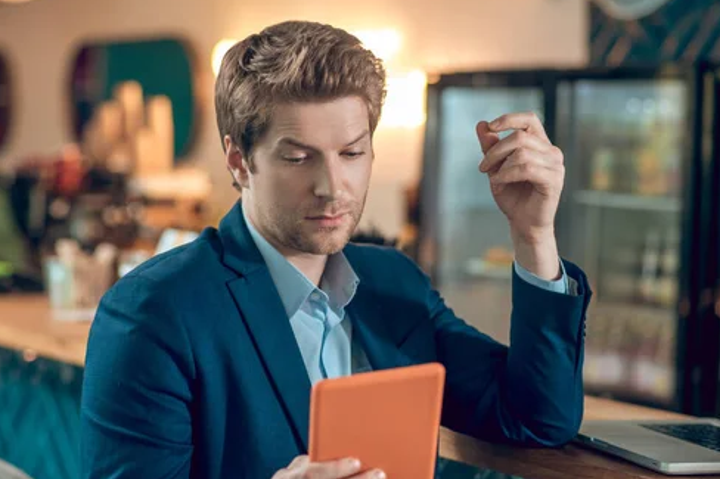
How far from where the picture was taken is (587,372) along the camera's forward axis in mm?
5418

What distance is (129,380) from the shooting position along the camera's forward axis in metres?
1.61

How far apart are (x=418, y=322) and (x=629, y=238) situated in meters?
3.54

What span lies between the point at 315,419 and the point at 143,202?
211 inches

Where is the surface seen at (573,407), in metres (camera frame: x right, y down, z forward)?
(0.31, 0.24, 1.81)

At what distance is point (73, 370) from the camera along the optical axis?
10.6 ft

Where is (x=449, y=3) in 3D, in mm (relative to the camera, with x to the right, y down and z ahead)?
(448, -1186, 6299)

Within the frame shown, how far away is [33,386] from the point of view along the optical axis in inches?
135

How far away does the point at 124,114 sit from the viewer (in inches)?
323

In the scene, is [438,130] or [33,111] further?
[33,111]

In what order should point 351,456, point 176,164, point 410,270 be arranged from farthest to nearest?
1. point 176,164
2. point 410,270
3. point 351,456

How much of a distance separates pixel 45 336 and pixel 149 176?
4317 mm

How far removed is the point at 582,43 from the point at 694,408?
1.84 m

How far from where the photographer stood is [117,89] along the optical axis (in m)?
8.67

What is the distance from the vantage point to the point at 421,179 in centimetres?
525

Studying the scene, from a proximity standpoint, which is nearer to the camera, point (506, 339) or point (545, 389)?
point (545, 389)

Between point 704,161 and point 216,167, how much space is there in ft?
13.3

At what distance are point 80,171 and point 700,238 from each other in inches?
169

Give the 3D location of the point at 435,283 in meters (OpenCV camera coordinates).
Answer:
(0.33, 0.19, 5.43)

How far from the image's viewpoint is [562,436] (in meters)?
1.81

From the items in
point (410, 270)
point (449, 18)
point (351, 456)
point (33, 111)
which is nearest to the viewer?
point (351, 456)

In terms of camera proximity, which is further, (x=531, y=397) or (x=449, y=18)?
(x=449, y=18)

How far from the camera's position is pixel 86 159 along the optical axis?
8.11m
